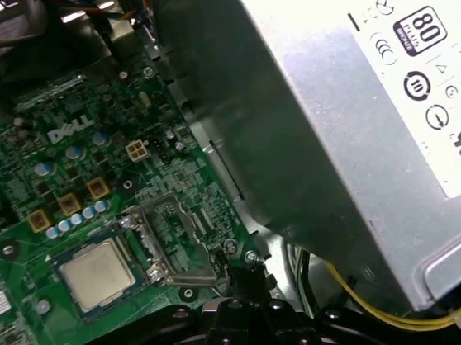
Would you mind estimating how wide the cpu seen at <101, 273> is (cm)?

3.4 cm

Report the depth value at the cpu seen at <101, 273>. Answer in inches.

7.4 in

